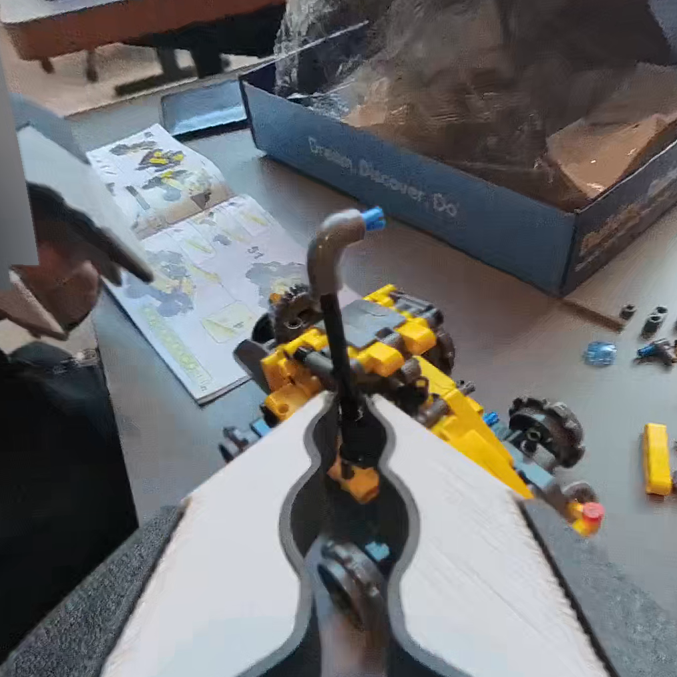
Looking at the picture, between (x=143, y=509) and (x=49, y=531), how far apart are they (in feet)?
0.17

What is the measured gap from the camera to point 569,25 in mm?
408

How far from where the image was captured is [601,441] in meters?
0.26

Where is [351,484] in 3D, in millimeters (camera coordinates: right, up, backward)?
(5, -56, -190)

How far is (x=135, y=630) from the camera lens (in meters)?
0.07

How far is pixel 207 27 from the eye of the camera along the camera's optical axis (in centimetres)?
70.7

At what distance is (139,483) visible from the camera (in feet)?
0.90

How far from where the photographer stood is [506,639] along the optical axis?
0.209 feet

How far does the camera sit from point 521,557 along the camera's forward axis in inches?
3.07

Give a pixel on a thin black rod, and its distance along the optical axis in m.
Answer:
(335, 327), 0.137 m

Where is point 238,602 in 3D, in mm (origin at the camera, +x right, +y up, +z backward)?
(-14, -38, -71)

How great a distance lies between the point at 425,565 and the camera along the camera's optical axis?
0.252 ft

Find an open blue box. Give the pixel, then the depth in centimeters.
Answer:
(513, 202), 33.3 centimeters

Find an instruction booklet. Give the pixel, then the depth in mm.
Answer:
[194, 264], 401 mm

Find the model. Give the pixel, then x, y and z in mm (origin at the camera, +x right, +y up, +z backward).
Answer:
(409,362), at (27, -12, -203)
